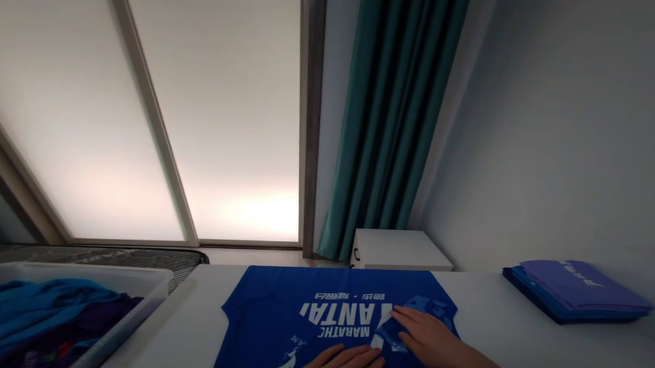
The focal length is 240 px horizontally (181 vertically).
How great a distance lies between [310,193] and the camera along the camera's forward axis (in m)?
1.523

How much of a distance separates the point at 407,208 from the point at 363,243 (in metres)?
0.386

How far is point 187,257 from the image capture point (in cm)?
89.2

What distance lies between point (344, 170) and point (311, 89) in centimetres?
52.3

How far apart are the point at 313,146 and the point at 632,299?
1.305 metres

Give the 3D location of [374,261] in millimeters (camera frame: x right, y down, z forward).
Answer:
(223, 484, 1074)

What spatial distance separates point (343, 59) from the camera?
3.733 ft

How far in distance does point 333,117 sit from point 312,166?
354 mm

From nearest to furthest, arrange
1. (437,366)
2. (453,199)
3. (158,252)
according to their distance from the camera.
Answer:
(437,366) < (158,252) < (453,199)

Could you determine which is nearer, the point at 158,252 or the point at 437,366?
the point at 437,366

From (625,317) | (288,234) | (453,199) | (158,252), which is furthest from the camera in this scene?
(288,234)

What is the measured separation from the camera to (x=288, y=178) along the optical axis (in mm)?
1642

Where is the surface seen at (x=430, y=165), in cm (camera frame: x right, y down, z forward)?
(60.1, -14.0, 141.7)

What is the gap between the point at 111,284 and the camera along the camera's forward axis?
47.2 centimetres

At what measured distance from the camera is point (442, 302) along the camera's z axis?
445 millimetres

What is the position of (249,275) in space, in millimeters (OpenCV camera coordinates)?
(-174, 275, 526)

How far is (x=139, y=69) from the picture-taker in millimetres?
1330

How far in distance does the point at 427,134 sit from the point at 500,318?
1030mm

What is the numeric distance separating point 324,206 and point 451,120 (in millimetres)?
910

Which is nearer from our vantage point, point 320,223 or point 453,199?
point 453,199

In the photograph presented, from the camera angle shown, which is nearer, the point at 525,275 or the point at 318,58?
the point at 525,275

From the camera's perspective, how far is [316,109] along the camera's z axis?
1301 mm

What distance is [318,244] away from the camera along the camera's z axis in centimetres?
160.4
